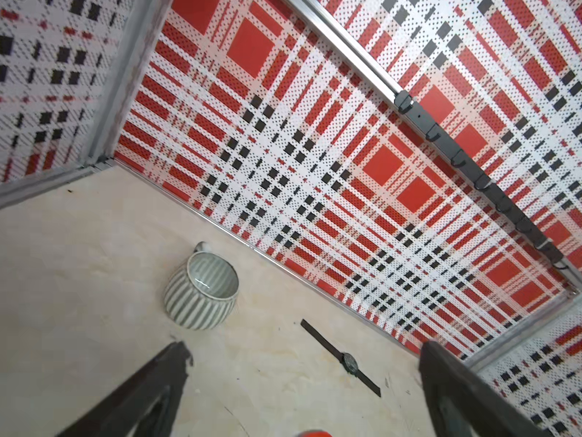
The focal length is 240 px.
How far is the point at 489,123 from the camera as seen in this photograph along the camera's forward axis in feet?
1.657

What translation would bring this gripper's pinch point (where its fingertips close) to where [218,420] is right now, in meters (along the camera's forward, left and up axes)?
(0.215, 0.093, -0.182)

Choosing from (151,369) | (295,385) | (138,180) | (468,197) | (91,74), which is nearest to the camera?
(151,369)

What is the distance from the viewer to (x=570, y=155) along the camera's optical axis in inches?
20.45

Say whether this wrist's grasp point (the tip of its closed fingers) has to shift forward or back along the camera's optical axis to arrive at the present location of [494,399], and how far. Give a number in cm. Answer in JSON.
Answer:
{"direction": "back", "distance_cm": 3.1}

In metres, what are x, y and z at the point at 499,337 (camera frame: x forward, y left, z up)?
(0.756, -0.668, -0.354)

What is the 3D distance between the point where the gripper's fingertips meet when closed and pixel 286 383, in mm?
367

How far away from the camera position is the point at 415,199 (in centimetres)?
59.7

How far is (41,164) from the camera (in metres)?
0.459

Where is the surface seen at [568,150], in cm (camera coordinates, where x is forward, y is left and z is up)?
(51.5, -62.1, 14.3)

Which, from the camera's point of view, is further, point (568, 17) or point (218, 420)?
point (568, 17)

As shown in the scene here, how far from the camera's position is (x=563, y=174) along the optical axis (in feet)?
1.764

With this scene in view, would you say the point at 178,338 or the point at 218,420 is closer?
the point at 218,420

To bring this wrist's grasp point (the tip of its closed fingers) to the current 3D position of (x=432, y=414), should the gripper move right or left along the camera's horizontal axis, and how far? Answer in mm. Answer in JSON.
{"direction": "right", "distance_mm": 45}

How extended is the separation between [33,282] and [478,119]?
77.6cm

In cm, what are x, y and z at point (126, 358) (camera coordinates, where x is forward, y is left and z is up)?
(30.0, 19.3, -15.4)

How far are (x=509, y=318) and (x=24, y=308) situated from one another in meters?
1.081

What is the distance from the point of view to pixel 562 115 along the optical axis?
48.8 centimetres

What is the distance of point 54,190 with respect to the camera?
0.403 metres

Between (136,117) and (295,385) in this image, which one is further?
(136,117)

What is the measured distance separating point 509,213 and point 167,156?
799mm

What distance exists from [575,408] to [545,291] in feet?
0.869

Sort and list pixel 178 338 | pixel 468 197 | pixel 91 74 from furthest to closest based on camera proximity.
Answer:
pixel 468 197 > pixel 91 74 > pixel 178 338

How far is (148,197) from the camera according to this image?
52.3 cm

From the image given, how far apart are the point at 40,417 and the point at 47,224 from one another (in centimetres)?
23.3

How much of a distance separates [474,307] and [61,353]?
929 millimetres

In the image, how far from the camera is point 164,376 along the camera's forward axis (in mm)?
91
